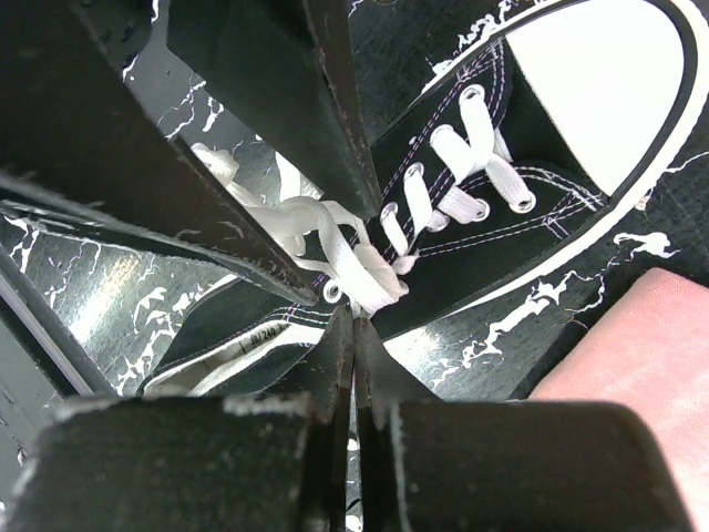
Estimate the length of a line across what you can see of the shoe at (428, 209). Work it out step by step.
True size ≈ 8.0 cm
Opposite edges: (383, 136), (484, 300)
Size in pixels = sqrt((484 - 383)^2 + (300 - 136)^2) = 193 px
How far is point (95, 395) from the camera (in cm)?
30.2
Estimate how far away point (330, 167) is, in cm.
12.6
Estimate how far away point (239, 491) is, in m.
0.030
